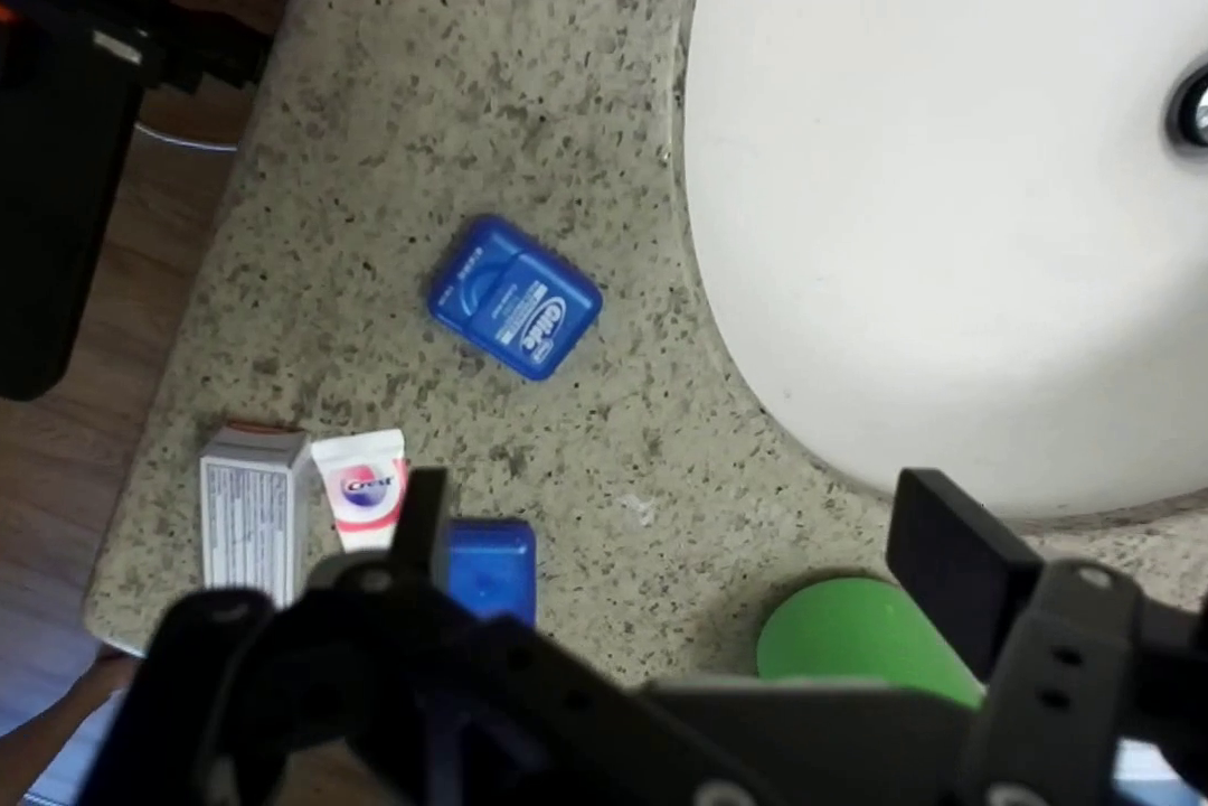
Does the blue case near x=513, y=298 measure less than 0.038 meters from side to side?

no

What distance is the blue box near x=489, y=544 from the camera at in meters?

0.32 meters

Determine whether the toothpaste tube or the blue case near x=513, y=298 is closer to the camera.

the blue case

